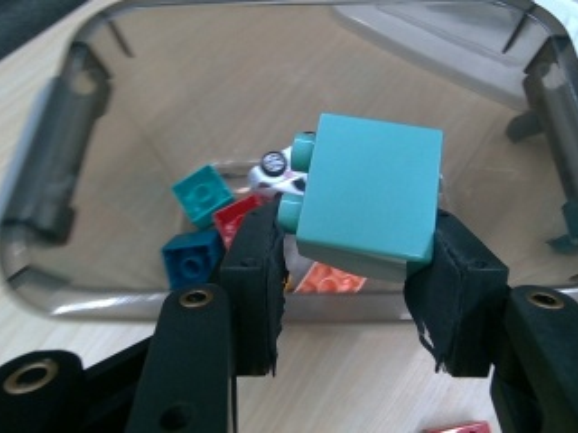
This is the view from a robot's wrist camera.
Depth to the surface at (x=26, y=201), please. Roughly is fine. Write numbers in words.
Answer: sixteen centimetres
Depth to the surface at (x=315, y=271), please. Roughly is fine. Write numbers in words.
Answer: twenty-four centimetres
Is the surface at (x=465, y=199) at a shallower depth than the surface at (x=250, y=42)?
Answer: no
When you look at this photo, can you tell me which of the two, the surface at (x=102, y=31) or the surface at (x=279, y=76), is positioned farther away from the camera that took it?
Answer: the surface at (x=279, y=76)
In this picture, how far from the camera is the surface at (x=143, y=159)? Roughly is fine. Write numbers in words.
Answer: twenty-four centimetres
